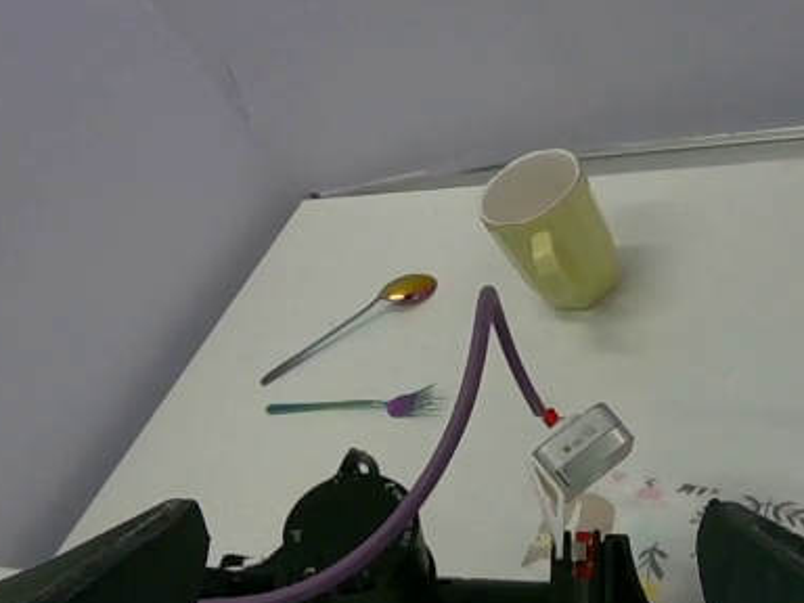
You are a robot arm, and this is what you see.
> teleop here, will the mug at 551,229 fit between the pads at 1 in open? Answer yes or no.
no
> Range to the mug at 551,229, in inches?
It's 23.3 in away.
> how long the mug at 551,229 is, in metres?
About 0.127 m.
